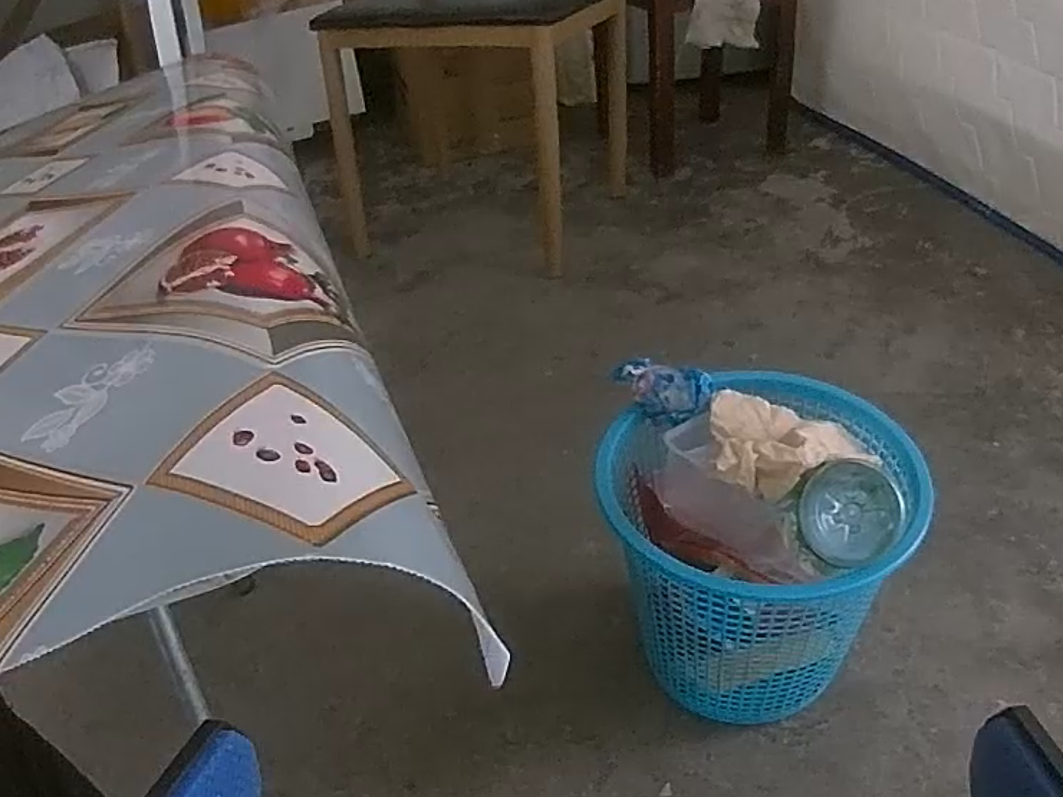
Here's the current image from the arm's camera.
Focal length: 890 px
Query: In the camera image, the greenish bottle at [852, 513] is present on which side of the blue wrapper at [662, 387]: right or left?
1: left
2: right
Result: 2
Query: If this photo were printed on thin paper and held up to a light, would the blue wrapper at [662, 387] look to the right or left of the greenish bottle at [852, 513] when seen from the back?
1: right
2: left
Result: 1
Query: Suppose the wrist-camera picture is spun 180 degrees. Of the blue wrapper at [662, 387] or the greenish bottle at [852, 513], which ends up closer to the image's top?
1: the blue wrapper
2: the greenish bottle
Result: 2
